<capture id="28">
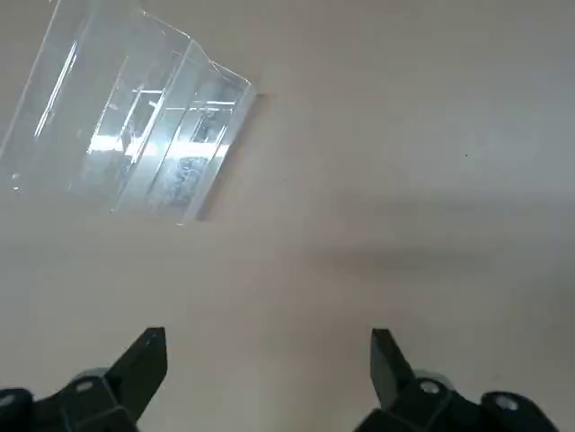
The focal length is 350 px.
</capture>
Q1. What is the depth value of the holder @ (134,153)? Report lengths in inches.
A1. 21.7

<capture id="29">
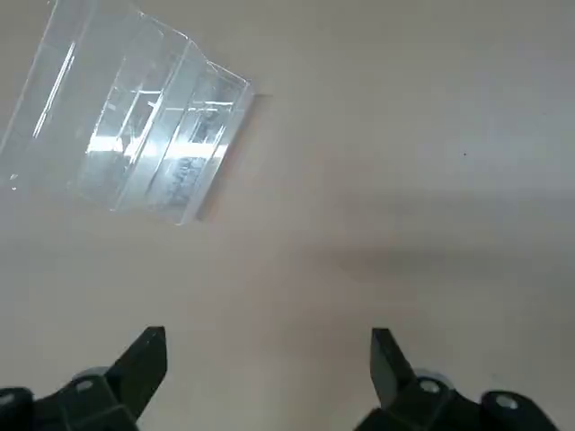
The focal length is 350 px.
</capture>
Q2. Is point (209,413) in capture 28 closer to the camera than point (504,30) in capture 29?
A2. nope

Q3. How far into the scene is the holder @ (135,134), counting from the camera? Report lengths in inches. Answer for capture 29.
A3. 21.7

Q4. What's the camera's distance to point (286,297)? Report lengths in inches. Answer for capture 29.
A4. 22.9

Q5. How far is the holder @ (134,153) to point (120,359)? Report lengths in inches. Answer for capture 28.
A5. 19.8

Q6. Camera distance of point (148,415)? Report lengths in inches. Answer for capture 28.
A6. 24.3

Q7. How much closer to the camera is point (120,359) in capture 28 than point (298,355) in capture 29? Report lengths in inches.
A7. 18.9

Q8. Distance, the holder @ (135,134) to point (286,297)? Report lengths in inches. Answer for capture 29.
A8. 14.1

